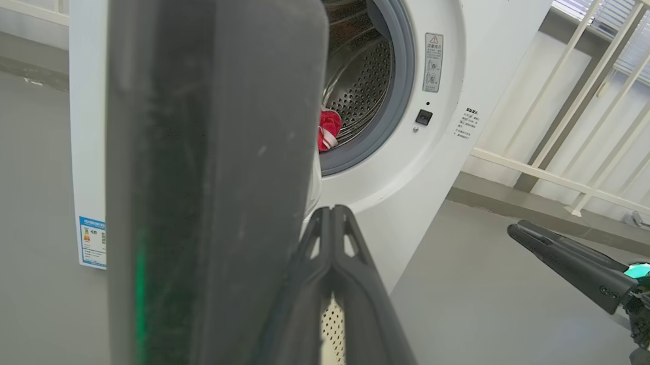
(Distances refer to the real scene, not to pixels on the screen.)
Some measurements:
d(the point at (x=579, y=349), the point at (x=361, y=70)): 35.8 inches
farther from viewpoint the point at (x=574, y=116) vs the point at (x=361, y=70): the point at (x=574, y=116)
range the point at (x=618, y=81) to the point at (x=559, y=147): 13.2 inches
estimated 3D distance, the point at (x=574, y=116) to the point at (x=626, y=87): 7.9 inches
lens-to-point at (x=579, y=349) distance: 31.7 inches
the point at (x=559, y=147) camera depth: 52.4 inches
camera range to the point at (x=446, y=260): 38.3 inches
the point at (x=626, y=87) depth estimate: 44.1 inches
